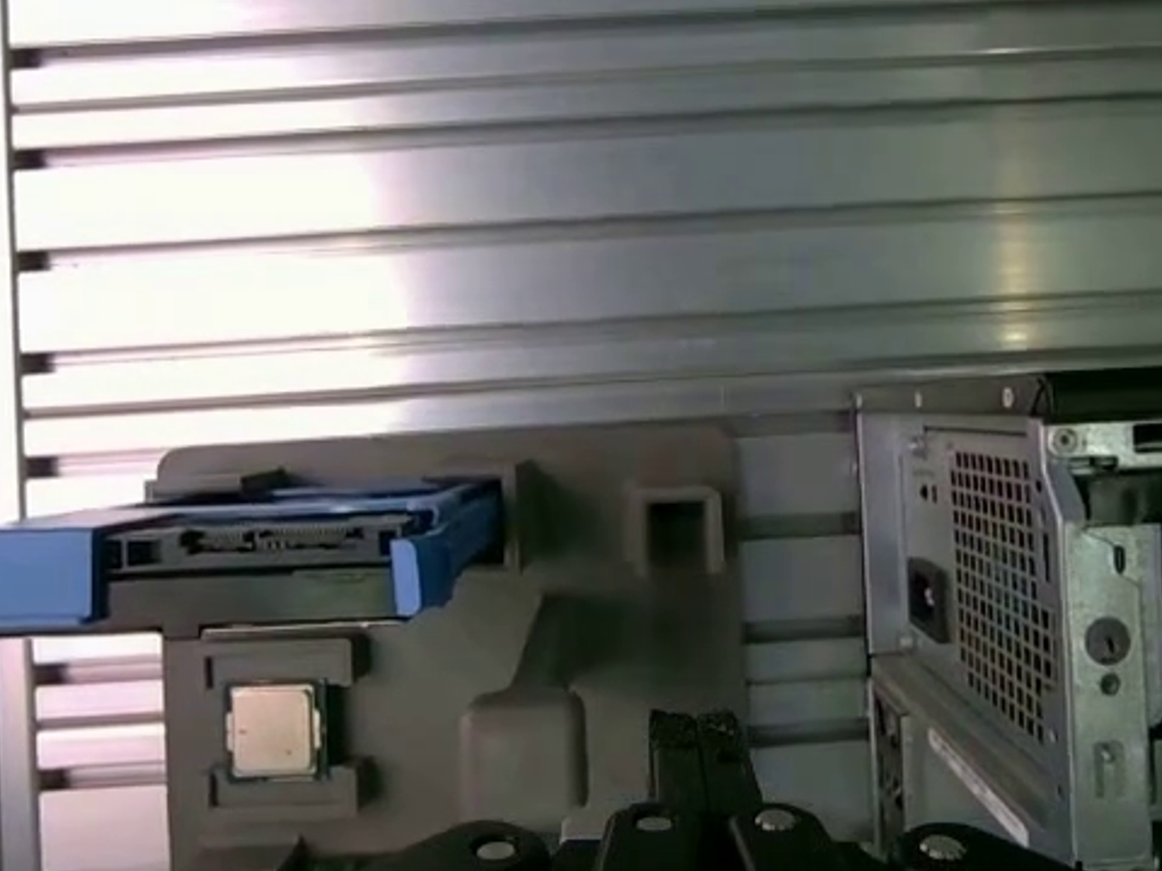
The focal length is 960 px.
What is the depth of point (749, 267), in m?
0.371
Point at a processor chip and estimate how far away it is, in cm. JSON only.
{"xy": [277, 717], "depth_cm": 34.3}
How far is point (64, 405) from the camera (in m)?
0.364
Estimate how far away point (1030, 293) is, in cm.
37.4
